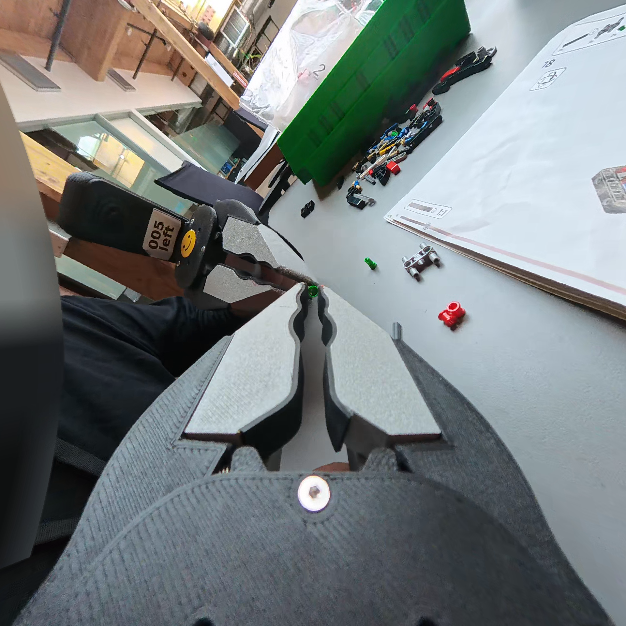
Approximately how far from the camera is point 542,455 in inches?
3.94

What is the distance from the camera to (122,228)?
197mm

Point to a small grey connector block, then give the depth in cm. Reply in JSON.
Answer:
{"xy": [421, 260], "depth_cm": 19.2}

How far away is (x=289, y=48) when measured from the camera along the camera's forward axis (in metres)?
0.44

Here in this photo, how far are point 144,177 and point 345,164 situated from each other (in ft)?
15.26

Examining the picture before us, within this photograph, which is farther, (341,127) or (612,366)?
(341,127)

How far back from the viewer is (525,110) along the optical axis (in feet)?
0.65

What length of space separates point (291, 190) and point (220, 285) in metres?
0.48

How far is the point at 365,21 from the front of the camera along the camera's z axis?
1.433 ft

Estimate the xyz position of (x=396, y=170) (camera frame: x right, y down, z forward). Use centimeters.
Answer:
(9.2, -15.7, 29.0)

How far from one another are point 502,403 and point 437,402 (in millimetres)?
70

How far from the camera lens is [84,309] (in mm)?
327

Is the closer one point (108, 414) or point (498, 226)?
point (498, 226)

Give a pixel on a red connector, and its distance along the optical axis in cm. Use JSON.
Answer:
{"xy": [451, 314], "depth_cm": 15.2}

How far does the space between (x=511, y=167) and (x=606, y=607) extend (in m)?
0.21

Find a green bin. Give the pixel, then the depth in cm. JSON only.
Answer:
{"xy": [355, 101], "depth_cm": 37.1}

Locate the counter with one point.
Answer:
[508,440]

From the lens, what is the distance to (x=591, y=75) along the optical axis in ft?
0.56

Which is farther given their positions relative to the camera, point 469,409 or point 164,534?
point 469,409

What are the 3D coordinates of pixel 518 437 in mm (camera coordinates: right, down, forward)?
(85, 51, 108)

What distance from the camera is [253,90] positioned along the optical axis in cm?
47.9
